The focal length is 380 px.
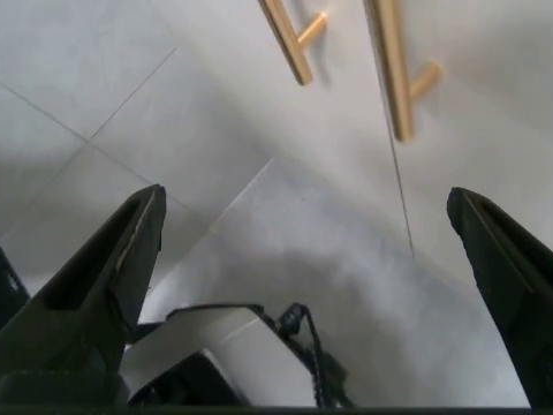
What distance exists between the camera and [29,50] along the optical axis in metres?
0.534

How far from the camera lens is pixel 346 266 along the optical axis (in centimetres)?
80.2

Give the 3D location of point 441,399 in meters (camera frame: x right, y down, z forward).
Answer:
(0.284, 0.330, 0.641)

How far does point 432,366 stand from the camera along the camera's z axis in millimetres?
665

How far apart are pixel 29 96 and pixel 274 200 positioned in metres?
0.538

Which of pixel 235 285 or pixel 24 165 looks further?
pixel 235 285

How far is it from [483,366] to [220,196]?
64.2 centimetres

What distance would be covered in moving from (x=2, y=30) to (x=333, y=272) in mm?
687

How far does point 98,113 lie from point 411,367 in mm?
710

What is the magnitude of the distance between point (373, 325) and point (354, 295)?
0.230 ft

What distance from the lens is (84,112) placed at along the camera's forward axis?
24.68 inches

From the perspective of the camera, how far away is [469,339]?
0.657 meters

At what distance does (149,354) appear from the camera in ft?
2.054

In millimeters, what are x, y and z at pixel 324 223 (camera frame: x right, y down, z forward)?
(108, 35, 858)

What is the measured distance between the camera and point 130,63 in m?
0.623

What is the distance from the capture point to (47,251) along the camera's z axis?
74.2 centimetres

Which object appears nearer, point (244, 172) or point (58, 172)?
point (58, 172)

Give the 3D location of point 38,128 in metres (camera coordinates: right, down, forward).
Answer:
(-0.380, -0.126, 0.601)

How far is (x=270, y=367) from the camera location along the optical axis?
532 millimetres

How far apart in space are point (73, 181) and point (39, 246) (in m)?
0.154
